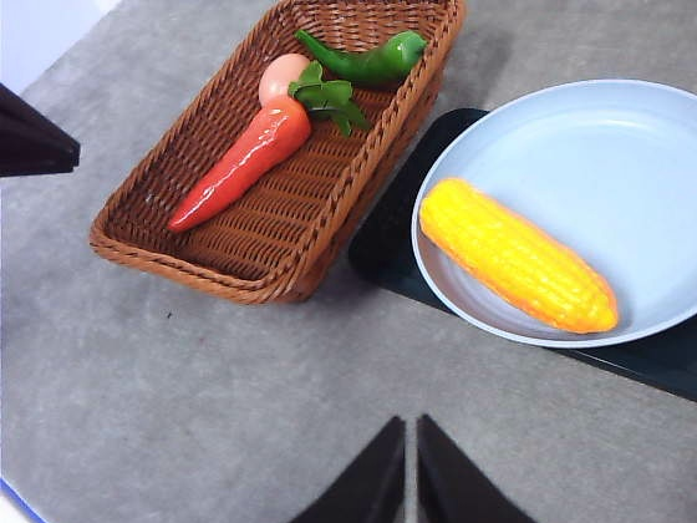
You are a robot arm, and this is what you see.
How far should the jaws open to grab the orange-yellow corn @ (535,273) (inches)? Approx. 1.6 inches.
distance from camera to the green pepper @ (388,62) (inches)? Approx. 16.3 inches.
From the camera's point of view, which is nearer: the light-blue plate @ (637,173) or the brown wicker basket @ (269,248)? The light-blue plate.
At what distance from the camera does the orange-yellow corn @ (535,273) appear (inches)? Approx. 11.6 inches.
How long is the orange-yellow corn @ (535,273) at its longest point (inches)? Approx. 5.2 inches.
